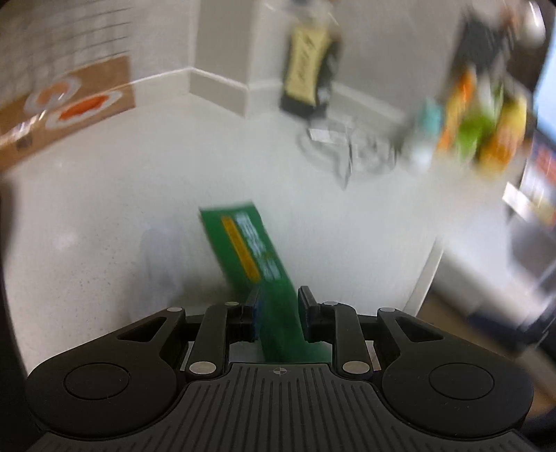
Quick one: depth of pixel column 237, row 15 (centimetres)?
Answer:
The camera is 33.0 cm from pixel column 237, row 15.
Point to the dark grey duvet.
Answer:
I can't answer that: there isn't a dark grey duvet in the photo.
